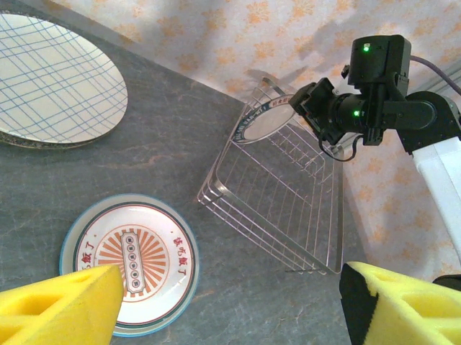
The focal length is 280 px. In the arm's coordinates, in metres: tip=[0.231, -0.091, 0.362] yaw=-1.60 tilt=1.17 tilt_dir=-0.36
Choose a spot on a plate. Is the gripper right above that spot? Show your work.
Plate: pixel (132, 231)
Going straight down, the gripper lands at: (52, 341)
Offset right in the picture: about 0.063 m
Offset up in the picture: about 0.148 m
Picture right, in the arm's axes = (cos(yaw), sin(yaw)) = (cos(-1.60), sin(-1.60)) = (-0.029, -1.000)
Picture up, in the arm's axes = (-sin(yaw), cos(yaw)) = (1.000, -0.029)
Move = offset right * picture right + offset up * picture up = 0.063 * (-0.029, -1.000) + 0.148 * (1.000, -0.029) = (0.146, -0.067) m
Target = tip + move = (0.231, -0.091) + (0.146, -0.067) = (0.377, -0.158) m
Length of the move = sqrt(0.146^2 + (-0.067)^2) = 0.161 m
Lined up (within 0.02 m)? 0.161 >= 0.02, so no
